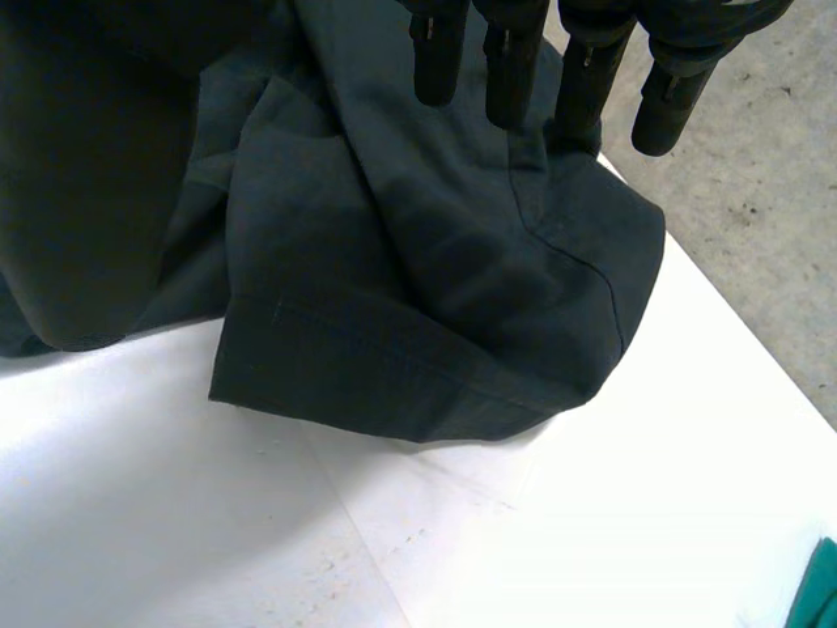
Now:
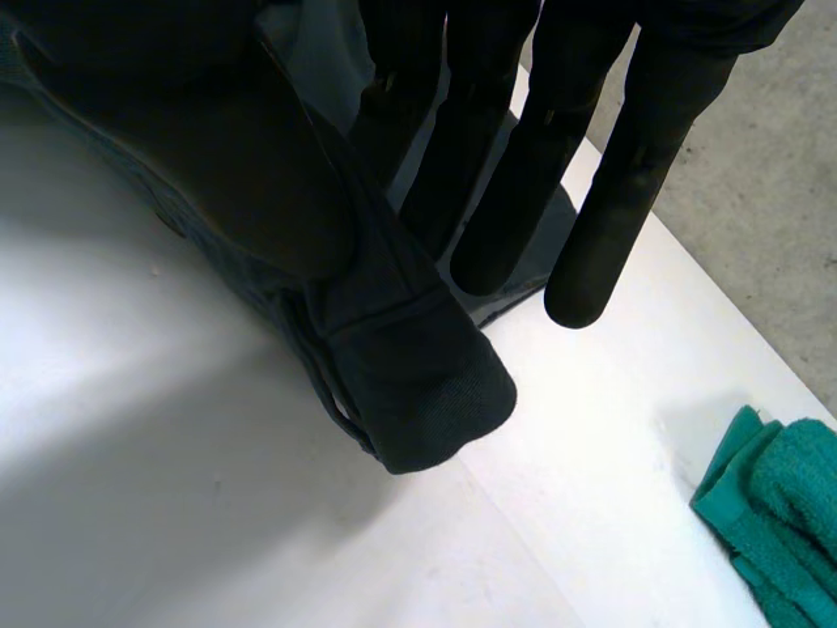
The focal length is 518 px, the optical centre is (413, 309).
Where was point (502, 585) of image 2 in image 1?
out of view
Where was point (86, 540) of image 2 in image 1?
out of view
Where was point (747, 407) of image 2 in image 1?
[827, 542]
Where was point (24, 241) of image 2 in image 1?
out of view
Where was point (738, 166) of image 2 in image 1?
[813, 233]
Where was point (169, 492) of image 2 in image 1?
out of view
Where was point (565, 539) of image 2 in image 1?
out of view
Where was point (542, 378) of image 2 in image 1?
[558, 509]
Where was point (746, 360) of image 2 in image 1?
[821, 468]
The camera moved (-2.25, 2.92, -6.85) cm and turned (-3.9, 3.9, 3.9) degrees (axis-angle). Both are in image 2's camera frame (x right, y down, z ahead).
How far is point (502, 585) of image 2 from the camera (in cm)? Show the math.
In image 1: out of view, so can't triangulate
Depth by eye: about 21.8 cm
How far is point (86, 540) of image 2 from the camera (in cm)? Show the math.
In image 1: out of view, so can't triangulate
Depth by eye: about 15.2 cm
